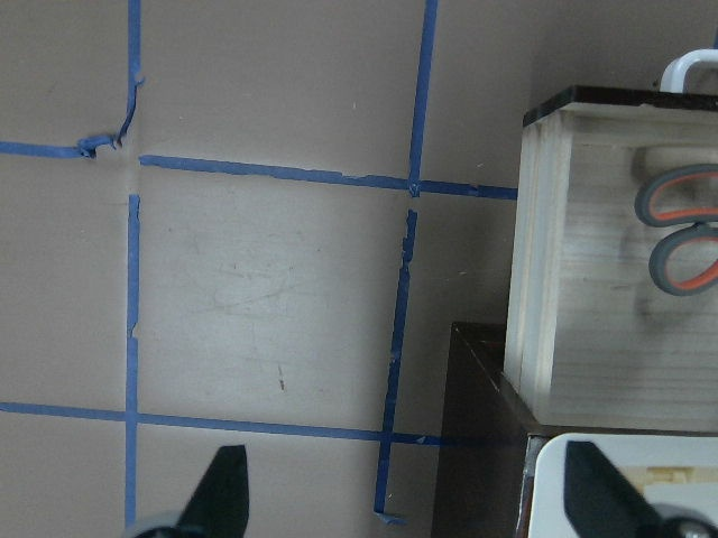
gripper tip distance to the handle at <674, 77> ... 13.5in
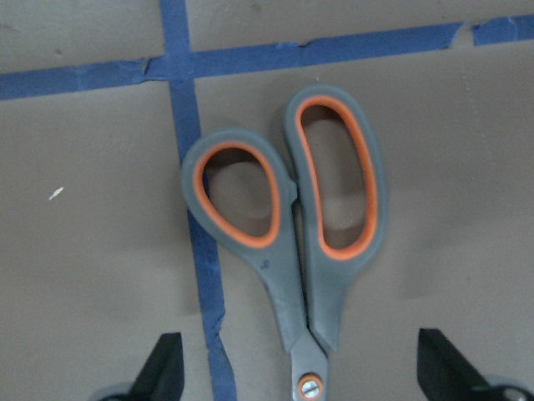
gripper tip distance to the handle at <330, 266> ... 1.4in
